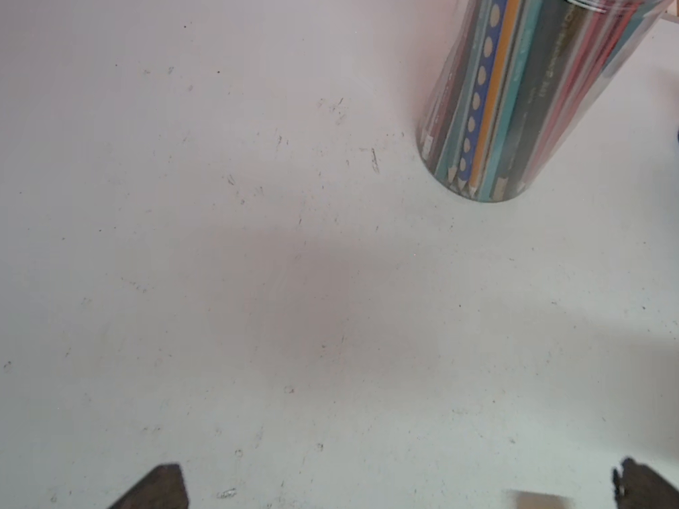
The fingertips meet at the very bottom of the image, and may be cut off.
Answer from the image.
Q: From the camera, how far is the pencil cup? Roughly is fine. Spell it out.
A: one hundred seventy millimetres
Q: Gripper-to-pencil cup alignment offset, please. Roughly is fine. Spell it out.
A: right by sixty-two millimetres / up by eighty-two millimetres
